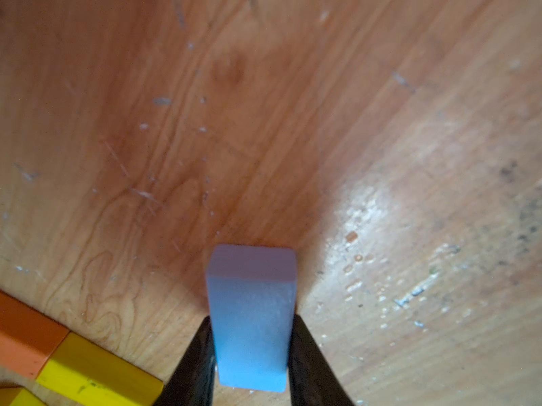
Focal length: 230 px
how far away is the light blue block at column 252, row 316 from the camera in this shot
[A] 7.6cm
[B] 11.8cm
[A] 7.6cm
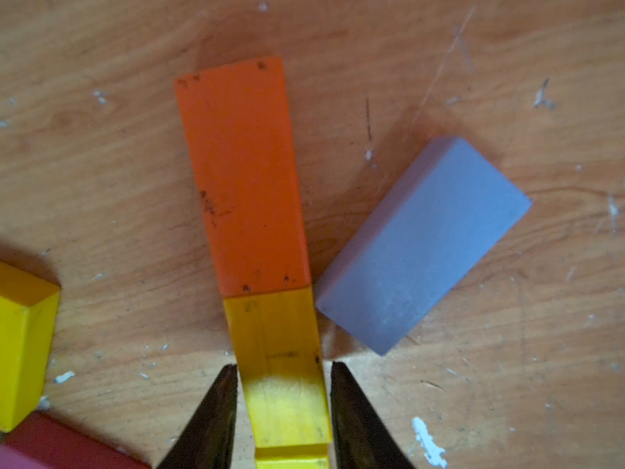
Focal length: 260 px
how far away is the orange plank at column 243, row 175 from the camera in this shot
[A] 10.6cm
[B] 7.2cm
[B] 7.2cm
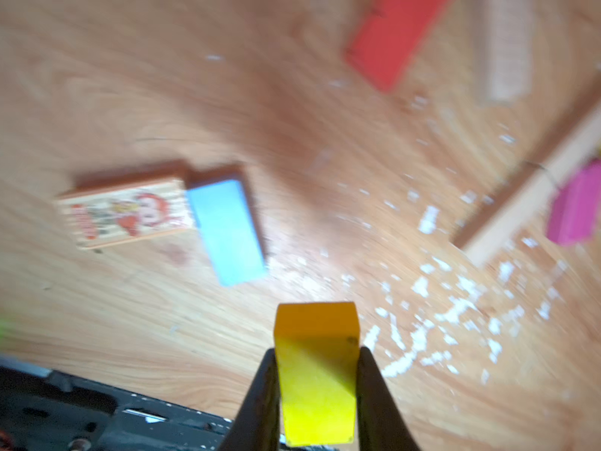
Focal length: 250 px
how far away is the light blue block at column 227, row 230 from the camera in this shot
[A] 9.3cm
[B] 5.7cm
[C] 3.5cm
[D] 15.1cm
[D] 15.1cm
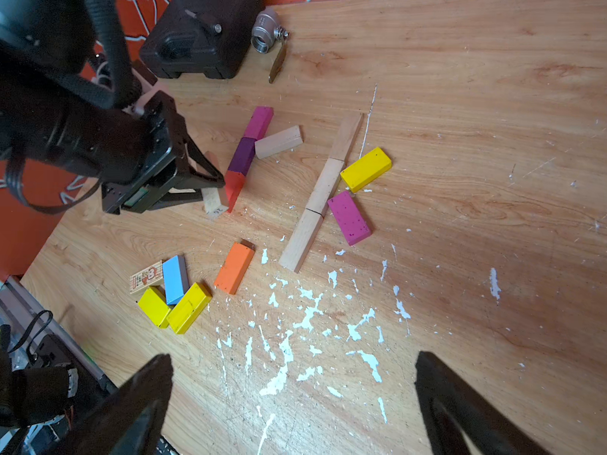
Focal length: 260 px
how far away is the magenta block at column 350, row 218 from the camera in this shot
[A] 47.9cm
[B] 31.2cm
[B] 31.2cm
